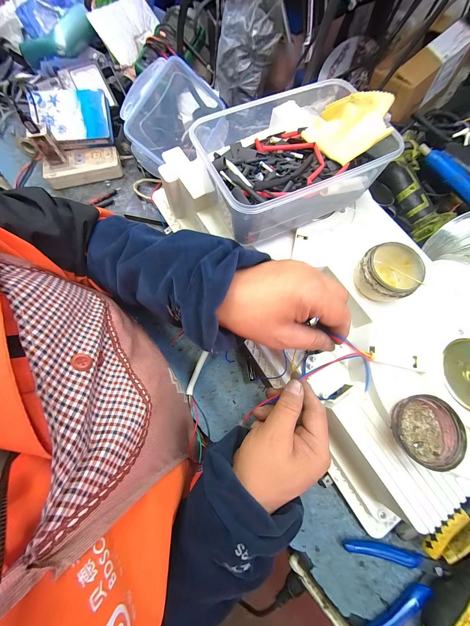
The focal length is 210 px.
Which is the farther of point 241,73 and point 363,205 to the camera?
point 241,73

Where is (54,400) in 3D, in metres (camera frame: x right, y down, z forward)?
(-0.128, 0.062, 0.152)

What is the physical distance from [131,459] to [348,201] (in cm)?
36.3

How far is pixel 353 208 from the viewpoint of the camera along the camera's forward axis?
29.4cm

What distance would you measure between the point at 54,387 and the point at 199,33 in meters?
0.81

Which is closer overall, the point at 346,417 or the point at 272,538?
the point at 272,538

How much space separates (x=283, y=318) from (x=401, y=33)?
1.993ft

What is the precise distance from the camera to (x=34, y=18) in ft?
1.88

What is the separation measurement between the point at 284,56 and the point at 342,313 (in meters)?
0.59

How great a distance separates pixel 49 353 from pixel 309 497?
338 mm

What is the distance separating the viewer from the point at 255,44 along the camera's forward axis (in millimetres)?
424

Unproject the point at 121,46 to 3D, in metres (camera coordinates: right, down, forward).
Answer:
(-0.315, -0.743, 0.598)

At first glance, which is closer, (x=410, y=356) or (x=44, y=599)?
(x=44, y=599)

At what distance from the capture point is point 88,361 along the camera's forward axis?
19.1 cm

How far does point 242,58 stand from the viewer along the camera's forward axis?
44.1 cm

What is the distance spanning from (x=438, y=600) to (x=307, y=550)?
0.467 feet

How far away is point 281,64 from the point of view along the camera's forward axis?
449mm

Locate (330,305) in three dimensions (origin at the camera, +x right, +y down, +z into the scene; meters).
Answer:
(0.078, -0.006, 0.176)

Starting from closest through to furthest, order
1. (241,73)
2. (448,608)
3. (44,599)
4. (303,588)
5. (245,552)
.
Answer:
(44,599) < (245,552) < (448,608) < (303,588) < (241,73)

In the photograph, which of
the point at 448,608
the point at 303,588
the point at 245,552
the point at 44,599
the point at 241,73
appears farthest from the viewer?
the point at 241,73

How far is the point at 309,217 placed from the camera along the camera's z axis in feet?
0.84

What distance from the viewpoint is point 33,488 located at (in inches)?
5.43

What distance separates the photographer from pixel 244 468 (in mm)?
201
